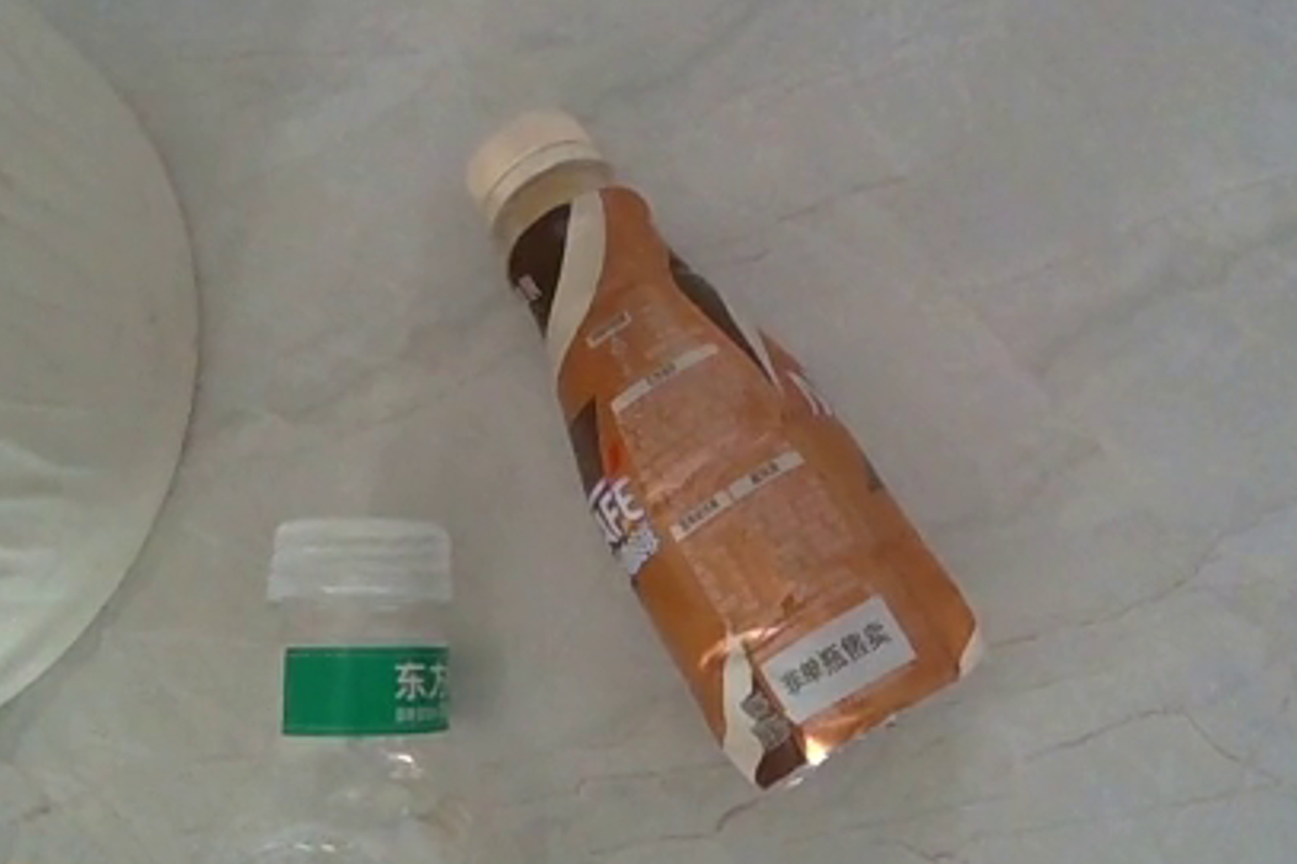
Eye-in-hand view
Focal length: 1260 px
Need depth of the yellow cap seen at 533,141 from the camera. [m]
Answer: 0.300
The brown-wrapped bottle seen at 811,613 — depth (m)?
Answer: 0.242
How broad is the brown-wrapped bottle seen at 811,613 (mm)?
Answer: 53
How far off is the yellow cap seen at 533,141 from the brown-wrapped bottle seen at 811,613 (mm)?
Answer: 134
